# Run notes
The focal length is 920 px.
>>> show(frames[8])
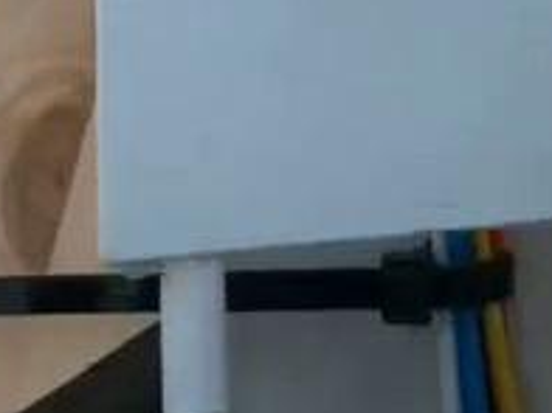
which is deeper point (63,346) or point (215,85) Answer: point (63,346)
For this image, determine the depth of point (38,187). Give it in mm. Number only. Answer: 121
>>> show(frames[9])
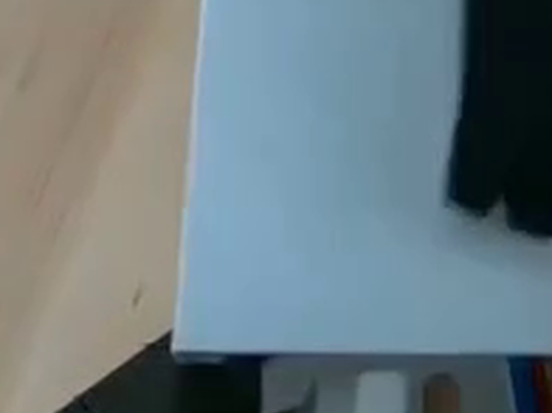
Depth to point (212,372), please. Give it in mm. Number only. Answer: 82
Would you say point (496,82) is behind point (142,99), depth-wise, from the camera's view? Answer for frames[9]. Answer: no
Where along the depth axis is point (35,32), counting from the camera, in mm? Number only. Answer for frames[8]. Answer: 125
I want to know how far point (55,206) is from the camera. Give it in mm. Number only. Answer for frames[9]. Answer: 147
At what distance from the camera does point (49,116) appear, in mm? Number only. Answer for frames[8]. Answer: 123
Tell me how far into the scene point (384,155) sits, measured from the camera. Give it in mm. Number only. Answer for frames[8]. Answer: 74
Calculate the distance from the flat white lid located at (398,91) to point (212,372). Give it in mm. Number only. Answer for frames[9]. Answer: 32
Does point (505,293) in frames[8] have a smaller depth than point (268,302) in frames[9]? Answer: no
